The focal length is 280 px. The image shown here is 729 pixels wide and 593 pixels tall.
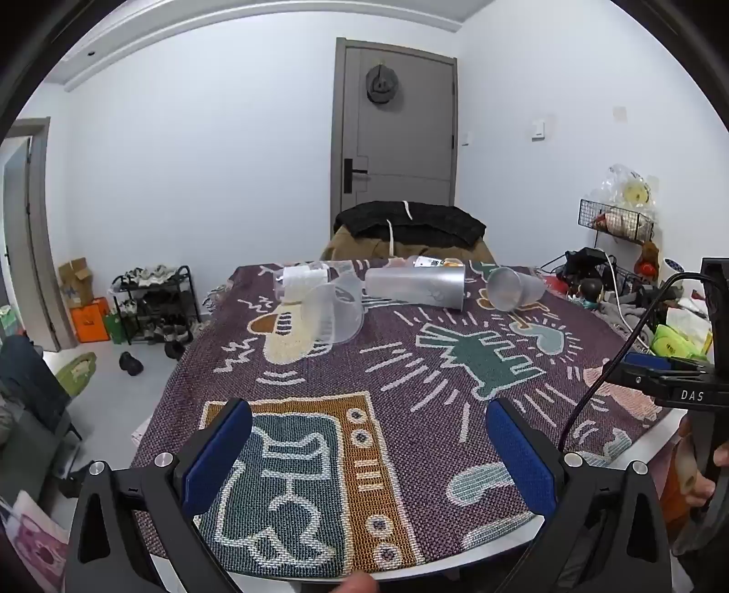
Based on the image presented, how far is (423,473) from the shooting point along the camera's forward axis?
0.21 meters

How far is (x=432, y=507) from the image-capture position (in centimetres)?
18.0

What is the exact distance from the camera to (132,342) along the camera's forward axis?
1.59m

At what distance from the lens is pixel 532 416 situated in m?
0.26

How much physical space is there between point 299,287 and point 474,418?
1.196 ft

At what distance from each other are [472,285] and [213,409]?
586 millimetres

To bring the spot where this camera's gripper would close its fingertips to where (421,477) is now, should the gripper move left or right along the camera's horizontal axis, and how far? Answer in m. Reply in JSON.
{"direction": "right", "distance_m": 0.046}

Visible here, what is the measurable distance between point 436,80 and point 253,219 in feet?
5.39

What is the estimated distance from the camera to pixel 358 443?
0.787ft

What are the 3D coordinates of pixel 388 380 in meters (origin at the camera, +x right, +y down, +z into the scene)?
(0.025, 0.075, 0.327)

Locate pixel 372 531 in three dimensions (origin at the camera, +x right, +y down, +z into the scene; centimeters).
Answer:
(0.4, 15.7, 16.2)

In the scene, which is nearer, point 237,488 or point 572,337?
point 237,488

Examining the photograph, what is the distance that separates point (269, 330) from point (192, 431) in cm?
22.0

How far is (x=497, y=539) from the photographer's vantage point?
14.6cm

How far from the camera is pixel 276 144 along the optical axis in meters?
1.48

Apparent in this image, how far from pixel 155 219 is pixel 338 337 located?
1.92m

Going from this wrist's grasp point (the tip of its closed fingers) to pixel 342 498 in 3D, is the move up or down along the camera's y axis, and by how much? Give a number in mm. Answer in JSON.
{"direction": "down", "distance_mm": 109}

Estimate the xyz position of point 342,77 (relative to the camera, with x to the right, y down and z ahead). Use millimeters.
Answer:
(-157, -1555, 1330)

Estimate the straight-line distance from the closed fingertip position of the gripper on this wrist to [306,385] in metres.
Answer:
0.20

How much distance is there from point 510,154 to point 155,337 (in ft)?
8.40

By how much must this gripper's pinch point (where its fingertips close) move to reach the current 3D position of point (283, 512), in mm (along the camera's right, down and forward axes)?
(-64, 116, 41)

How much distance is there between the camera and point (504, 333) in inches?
17.15

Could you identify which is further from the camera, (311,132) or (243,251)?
(243,251)

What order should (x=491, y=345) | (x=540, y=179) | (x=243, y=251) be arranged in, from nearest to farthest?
1. (x=491, y=345)
2. (x=540, y=179)
3. (x=243, y=251)

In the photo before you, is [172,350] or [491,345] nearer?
[491,345]

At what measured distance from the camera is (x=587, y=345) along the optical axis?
387 mm

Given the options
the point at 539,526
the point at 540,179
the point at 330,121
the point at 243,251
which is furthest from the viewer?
the point at 243,251
